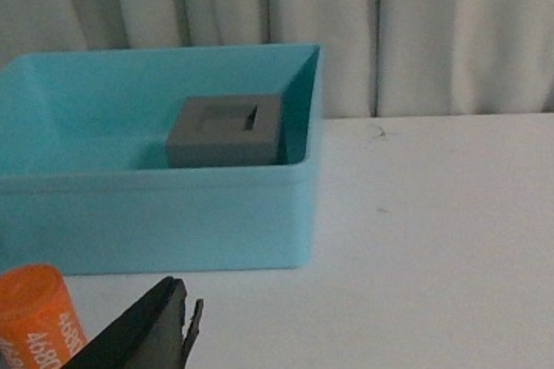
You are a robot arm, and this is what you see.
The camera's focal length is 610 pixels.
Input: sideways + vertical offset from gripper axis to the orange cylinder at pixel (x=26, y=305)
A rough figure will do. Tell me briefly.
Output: You'd go 0.20m left and 0.19m down.
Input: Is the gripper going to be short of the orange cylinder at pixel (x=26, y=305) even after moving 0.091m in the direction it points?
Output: yes
